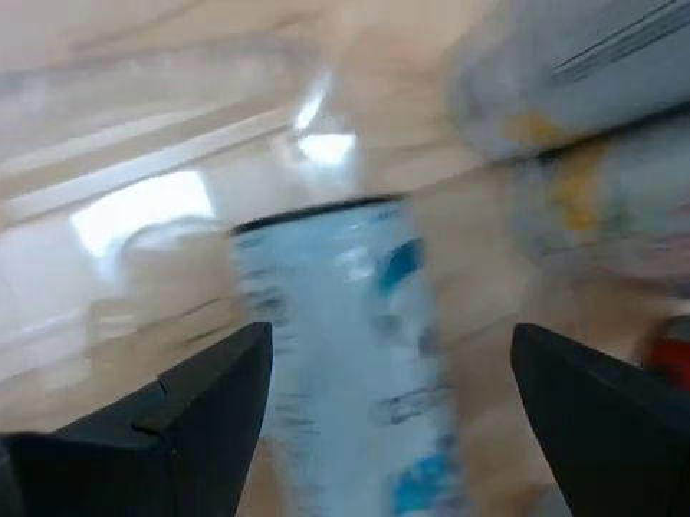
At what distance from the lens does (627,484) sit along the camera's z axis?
0.217 ft

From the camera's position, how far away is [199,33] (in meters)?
0.163

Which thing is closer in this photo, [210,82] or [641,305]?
[210,82]

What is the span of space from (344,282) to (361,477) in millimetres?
51

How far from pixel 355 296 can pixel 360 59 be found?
106mm

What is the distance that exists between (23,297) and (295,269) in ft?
0.317

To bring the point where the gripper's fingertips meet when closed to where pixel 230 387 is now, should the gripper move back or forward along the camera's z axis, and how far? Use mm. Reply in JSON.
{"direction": "back", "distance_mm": 31}

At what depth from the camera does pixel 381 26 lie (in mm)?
182

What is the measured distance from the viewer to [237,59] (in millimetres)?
167

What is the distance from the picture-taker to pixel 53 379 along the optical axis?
0.151m

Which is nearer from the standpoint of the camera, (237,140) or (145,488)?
(145,488)

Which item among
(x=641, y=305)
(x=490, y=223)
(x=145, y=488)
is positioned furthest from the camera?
(x=641, y=305)

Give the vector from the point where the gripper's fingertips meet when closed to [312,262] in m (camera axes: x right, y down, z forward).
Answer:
(-0.019, -0.019, 0.007)

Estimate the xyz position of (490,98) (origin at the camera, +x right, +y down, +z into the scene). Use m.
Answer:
(0.052, -0.057, 0.166)

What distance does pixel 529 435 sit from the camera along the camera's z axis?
20.3 centimetres

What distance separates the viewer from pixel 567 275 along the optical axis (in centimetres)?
20.1

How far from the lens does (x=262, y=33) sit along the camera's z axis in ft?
0.556

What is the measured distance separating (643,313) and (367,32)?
0.589 ft

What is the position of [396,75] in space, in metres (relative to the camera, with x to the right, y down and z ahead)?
(0.020, -0.072, 0.184)

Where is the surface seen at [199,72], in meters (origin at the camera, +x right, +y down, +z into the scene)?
(-0.051, -0.065, 0.164)

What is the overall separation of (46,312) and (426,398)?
0.405 feet

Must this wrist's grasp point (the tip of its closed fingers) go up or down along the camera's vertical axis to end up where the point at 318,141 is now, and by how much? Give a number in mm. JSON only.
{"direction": "up", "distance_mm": 64}

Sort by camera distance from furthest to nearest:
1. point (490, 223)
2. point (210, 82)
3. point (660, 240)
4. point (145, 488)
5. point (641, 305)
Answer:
point (641, 305) → point (490, 223) → point (210, 82) → point (660, 240) → point (145, 488)

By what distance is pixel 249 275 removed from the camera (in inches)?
4.98

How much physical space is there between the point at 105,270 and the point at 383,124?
11.4 centimetres

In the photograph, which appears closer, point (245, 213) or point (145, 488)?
point (145, 488)

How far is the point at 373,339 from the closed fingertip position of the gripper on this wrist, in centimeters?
1.1
